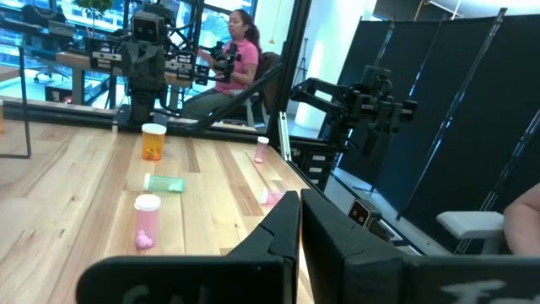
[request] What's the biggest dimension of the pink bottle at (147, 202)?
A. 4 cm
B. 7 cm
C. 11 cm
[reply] B
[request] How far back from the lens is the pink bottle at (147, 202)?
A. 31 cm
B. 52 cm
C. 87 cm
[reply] A
